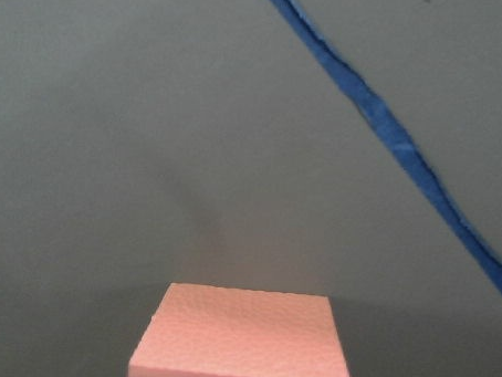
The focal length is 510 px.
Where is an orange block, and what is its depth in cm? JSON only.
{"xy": [207, 331], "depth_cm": 16.0}
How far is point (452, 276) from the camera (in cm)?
18.7
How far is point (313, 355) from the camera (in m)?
0.148
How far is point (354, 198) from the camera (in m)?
0.189
